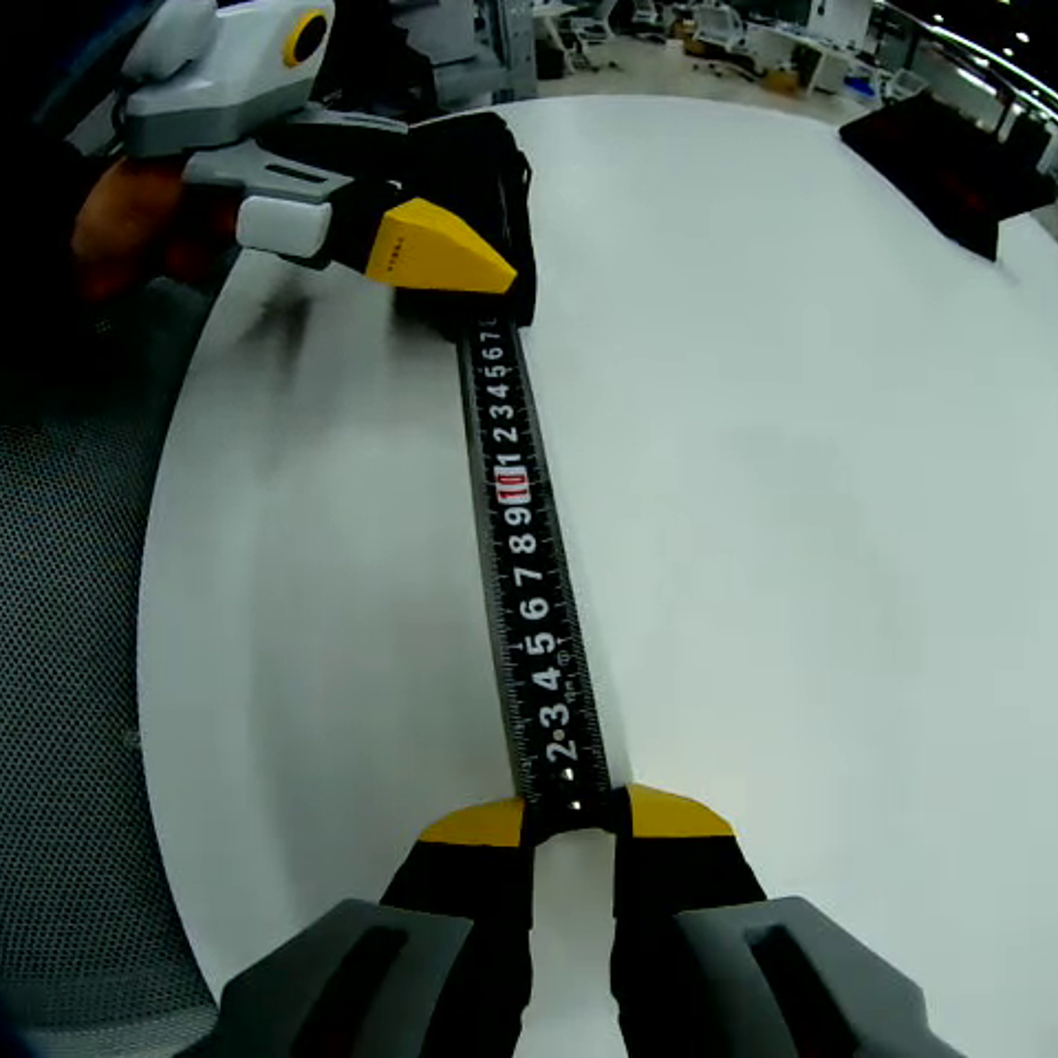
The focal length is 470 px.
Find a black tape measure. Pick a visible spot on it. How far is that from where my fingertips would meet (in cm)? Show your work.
Where the fingertips would meet: at (588, 774), depth: about 12.5 cm
Black tape measure: at (538, 649), depth: about 11.6 cm
Forward = object depth - fingertip depth = 11.6 - 12.5 = -0.9 cm
Right of the fingertips: about -1.3 cm
Down from the fingertips: about -4.0 cm
Distance = sqrt(forward^2 + right^2 + down^2) = sqrt((-0.9)^2 + (-1.3)^2 + (-4.0)^2) = 4.3 cm
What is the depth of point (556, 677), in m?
0.113
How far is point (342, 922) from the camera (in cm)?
4.7
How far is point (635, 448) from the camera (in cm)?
15.8
